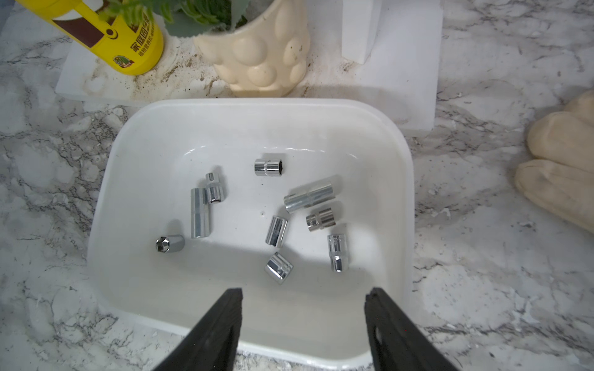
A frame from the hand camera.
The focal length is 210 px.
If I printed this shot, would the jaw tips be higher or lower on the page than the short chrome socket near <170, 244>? lower
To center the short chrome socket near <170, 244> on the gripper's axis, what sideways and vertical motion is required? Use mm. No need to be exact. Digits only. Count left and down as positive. [129, 55]
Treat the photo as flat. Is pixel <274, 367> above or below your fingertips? below
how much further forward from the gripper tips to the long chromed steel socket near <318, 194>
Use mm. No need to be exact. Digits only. 116
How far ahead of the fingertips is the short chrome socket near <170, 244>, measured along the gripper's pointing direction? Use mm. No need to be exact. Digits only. 98
